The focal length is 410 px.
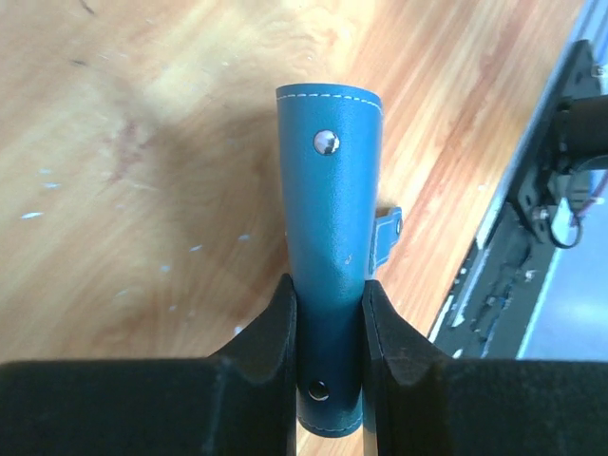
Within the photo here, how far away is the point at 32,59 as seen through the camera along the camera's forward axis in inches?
5.25

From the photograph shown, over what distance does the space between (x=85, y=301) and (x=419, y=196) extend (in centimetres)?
18.2

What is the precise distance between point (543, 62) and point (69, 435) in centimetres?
40.6

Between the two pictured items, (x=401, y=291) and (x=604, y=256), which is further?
(x=604, y=256)

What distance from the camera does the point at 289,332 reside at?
0.309ft

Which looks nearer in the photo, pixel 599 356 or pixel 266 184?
pixel 266 184

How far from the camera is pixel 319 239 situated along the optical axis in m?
0.116

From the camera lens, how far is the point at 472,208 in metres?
0.283

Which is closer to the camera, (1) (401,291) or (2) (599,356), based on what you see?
(1) (401,291)

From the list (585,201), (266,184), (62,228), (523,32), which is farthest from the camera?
(585,201)

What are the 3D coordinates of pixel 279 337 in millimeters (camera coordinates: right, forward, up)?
(-5, 90, -24)

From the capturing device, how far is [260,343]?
0.086 metres

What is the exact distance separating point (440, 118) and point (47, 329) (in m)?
0.229

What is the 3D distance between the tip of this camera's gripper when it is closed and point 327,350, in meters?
0.033

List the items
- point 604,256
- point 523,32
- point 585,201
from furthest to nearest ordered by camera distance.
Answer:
point 604,256 → point 585,201 → point 523,32

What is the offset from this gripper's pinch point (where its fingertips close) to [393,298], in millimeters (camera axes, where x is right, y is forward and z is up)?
(41, 90, -22)

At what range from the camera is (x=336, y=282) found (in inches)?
4.63

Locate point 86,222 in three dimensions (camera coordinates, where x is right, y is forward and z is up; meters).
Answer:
(-0.073, 0.145, 0.002)

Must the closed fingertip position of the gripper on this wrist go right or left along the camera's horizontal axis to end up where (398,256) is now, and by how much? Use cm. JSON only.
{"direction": "right", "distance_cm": 4.3}

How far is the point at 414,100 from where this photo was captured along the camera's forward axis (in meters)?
0.239

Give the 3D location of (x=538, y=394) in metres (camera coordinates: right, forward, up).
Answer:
(0.018, 0.030, -0.013)

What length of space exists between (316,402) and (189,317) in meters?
0.069

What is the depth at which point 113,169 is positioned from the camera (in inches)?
5.85

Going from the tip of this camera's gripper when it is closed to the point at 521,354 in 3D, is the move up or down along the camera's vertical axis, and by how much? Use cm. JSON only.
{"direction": "down", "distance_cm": 9.0}

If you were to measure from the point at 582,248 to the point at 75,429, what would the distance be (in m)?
0.491

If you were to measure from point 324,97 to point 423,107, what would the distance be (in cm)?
15.5

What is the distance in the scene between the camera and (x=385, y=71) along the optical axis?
22.3 centimetres
